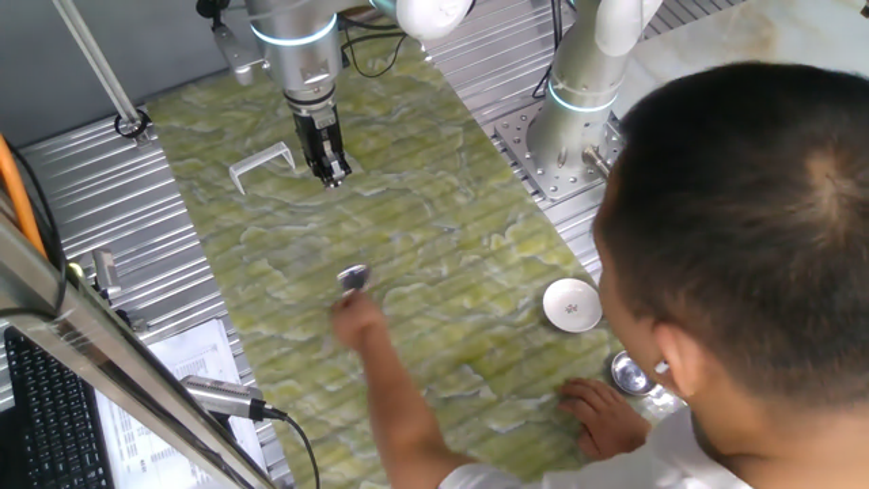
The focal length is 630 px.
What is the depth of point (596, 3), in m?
0.919
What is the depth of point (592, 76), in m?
1.043
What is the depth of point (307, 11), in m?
0.692
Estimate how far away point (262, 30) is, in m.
0.713
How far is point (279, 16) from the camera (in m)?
0.688
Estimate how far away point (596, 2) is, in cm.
91.8
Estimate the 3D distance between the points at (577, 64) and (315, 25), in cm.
49.5
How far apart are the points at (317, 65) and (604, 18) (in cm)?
44.4
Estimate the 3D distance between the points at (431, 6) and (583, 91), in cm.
49.5
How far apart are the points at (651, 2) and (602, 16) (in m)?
0.079
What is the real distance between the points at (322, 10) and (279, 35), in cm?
5.7
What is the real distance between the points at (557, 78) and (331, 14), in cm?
49.6
